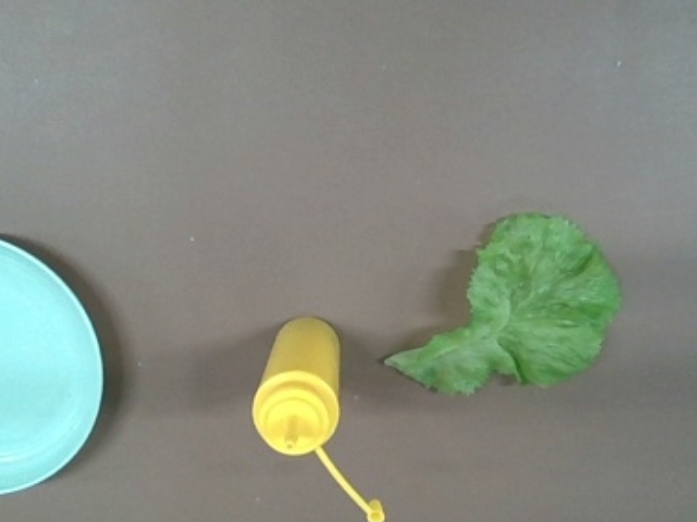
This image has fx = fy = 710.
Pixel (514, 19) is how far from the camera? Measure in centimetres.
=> 47.9 centimetres.
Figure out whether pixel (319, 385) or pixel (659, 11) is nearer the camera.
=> Pixel (319, 385).
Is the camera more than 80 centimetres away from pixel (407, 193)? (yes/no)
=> No.
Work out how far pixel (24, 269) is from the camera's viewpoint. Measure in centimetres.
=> 49.7 centimetres.
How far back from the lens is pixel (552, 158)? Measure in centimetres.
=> 49.6 centimetres.
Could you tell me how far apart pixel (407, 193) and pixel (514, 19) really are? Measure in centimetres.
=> 13.4 centimetres.
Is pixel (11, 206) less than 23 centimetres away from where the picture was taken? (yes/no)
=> No.
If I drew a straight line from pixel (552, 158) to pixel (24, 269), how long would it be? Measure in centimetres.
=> 37.7 centimetres.
